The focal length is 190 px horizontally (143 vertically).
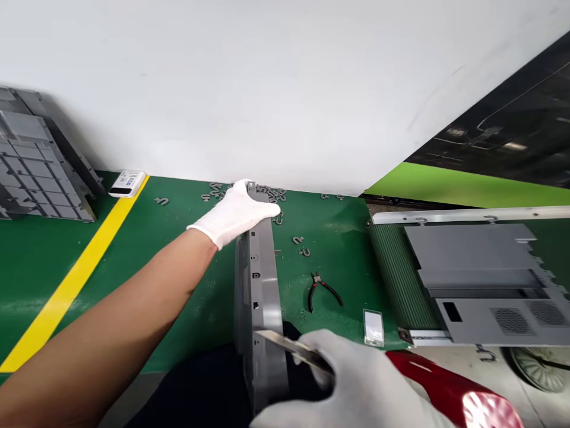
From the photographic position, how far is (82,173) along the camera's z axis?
21.83 inches

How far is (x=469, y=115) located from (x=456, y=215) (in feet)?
2.52

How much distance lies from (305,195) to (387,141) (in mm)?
395

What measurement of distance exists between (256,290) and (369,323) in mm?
572

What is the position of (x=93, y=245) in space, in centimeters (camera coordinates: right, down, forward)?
(-55.6, 12.1, 55.6)

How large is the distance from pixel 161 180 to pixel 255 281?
2.397 ft

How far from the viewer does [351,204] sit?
34.12 inches

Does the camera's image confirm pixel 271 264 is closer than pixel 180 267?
No

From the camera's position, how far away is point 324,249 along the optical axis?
27.47 inches

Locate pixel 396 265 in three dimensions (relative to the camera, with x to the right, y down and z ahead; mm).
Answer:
(364, 223, 608)

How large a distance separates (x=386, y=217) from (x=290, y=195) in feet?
1.27

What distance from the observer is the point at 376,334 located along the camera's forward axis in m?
0.57

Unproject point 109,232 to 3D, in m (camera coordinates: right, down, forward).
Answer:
(-0.538, 0.073, 0.588)

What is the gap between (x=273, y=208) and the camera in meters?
0.28

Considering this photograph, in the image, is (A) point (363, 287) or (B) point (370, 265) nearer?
(A) point (363, 287)

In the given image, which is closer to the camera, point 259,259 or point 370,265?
point 259,259

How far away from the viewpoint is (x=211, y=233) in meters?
0.23

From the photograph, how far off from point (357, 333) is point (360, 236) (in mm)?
421

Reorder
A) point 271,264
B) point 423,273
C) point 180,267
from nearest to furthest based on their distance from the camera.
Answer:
point 180,267 < point 271,264 < point 423,273

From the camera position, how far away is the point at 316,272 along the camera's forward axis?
64.1cm

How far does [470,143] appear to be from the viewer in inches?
41.27

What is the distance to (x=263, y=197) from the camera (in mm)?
307

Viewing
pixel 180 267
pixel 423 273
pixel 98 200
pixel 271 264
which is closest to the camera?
pixel 180 267
